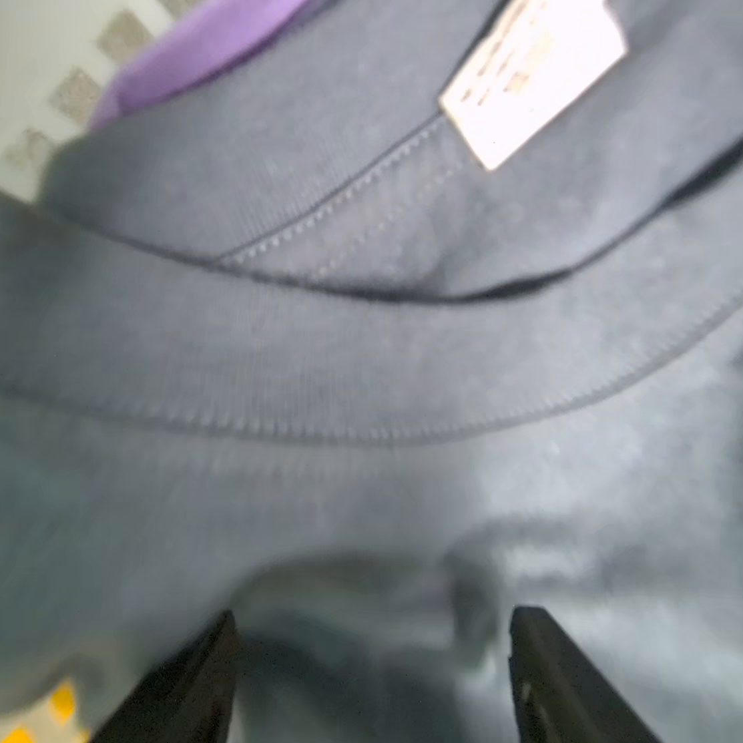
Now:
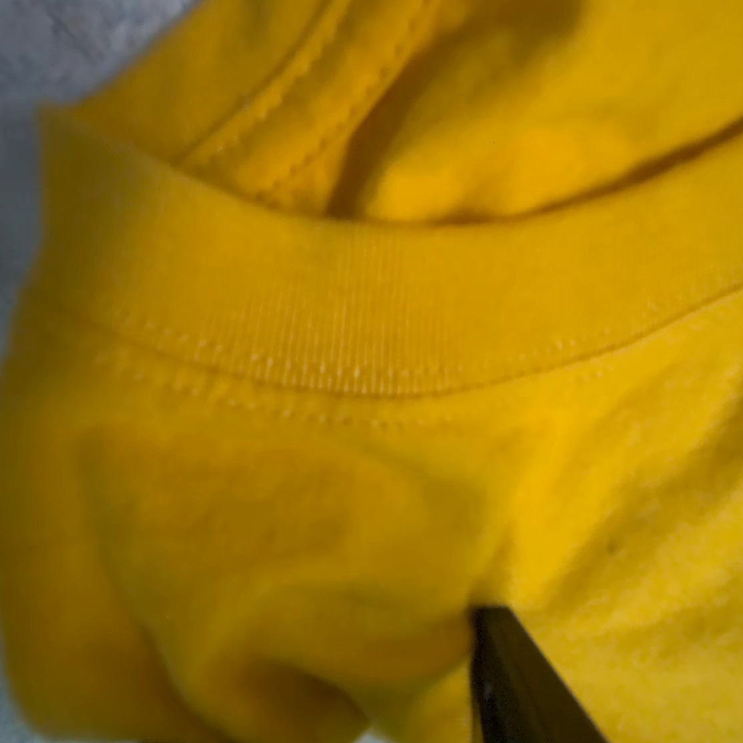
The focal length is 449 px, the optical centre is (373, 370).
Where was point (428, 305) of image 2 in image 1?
out of view
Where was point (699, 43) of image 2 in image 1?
out of view
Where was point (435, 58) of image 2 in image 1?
out of view
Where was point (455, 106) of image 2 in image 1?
out of view
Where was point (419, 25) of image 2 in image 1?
out of view
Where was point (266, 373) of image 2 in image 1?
out of view
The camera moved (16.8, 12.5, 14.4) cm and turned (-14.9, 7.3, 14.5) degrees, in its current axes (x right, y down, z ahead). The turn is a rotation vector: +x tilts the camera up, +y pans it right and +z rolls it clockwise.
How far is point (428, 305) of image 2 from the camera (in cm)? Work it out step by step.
In image 1: out of view, so can't triangulate
Depth by eye: about 7.0 cm
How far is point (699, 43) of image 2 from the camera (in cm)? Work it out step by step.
In image 1: out of view, so can't triangulate
Depth by eye: about 6.3 cm
